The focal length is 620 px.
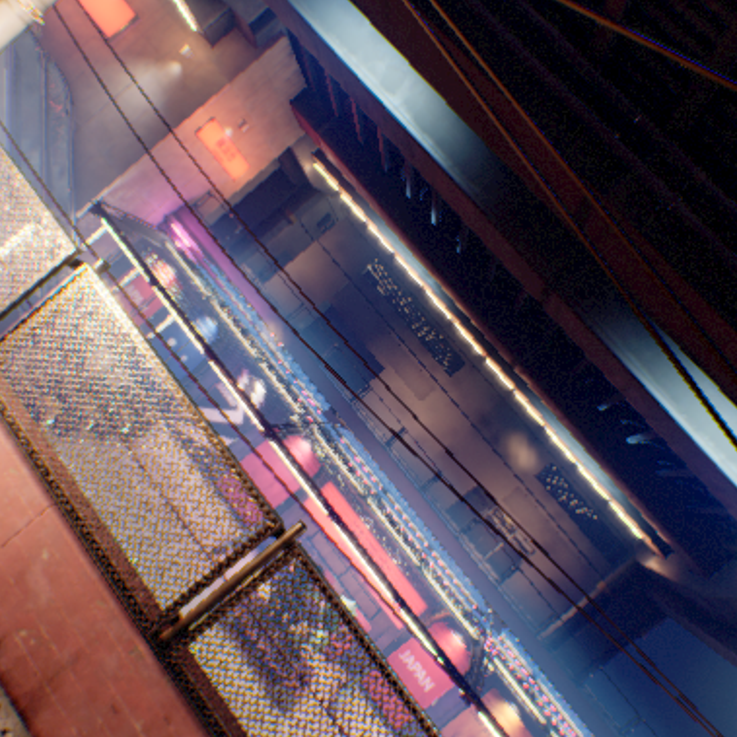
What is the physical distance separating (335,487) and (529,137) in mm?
19181

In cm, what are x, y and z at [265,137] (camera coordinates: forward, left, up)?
(3046, 494, 1113)

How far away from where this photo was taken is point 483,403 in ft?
155

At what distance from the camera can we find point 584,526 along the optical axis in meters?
45.5

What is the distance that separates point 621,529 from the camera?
44.3 m

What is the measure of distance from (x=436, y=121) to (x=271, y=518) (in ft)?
47.8

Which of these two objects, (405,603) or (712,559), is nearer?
(405,603)

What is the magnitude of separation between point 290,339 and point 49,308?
2410 cm

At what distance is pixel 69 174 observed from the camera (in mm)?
26213

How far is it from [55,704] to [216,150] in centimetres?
2787

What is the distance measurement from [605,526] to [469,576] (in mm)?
23055

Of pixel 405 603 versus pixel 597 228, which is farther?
pixel 405 603

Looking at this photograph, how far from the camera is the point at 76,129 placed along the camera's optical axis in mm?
27071

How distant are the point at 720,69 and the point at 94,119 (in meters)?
25.8

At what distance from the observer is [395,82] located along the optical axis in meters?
16.7

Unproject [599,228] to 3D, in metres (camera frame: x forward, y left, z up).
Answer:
(10.79, -4.03, 2.42)

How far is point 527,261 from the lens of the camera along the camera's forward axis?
1548cm

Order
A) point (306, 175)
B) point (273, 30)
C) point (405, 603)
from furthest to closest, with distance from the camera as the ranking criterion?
point (306, 175) → point (273, 30) → point (405, 603)

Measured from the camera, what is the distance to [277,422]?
1455 centimetres

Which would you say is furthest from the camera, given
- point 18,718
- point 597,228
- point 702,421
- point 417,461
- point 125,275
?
point 417,461

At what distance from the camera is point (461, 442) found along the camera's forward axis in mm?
47050

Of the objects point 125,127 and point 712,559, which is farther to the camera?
point 125,127

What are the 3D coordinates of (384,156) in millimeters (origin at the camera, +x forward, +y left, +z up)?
(27051, -704, 9094)
